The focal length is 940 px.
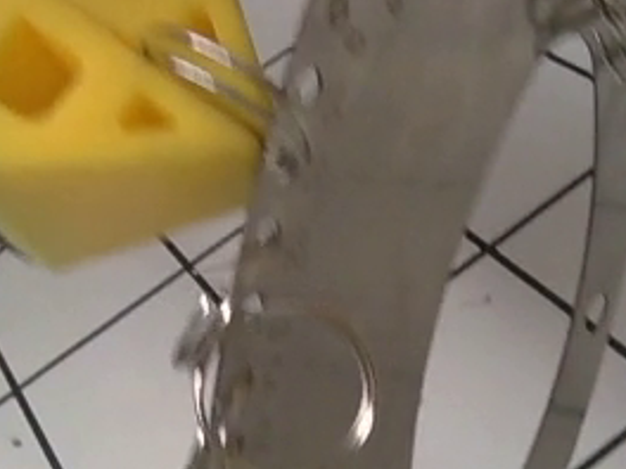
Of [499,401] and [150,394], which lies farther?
[150,394]

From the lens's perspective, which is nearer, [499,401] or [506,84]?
[506,84]

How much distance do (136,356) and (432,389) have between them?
0.138 m

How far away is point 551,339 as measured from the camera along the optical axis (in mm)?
358

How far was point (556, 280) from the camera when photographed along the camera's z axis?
0.378 metres

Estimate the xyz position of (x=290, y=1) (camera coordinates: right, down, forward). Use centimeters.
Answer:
(-1.5, -13.9, 57.6)

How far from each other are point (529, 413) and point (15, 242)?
0.255 metres

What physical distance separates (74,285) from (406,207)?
36.0cm

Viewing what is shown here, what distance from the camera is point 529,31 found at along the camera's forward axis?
5.55 inches

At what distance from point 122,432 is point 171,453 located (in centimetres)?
2.9

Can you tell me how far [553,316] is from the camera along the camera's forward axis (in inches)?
14.41

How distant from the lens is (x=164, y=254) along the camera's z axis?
1.498ft

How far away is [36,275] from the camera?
0.476m

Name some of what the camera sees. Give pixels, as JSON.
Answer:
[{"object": "keyring", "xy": [390, 200]}]

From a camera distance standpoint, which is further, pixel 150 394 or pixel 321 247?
pixel 150 394

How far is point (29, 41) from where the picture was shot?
0.109 meters

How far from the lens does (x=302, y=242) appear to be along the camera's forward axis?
4.55 inches

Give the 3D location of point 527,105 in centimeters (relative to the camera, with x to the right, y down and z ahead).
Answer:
(9.9, -5.9, 45.0)
